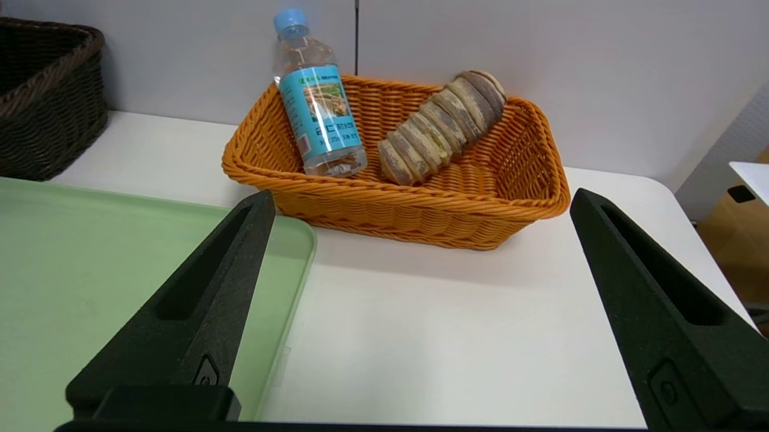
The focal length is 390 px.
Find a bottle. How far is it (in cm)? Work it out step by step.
Location: (305, 72)
Edge pixels: (283, 103), (342, 85)
Apparent span = √((342 − 283)² + (103 − 85)²) = 62 px
Physical span ≈ 6.0 cm
Distance = focal length × physical span ÷ apparent span = 390 × 6.0 ÷ 62 = 37.7 cm
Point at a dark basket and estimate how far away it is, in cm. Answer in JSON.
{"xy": [51, 87], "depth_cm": 37.0}
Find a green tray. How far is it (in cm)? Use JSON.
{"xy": [94, 245], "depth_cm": 35.7}
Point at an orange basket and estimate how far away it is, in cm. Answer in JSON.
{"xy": [444, 215], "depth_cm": 32.6}
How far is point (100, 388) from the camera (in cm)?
6.6
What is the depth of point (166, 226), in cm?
38.1
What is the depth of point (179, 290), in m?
0.089
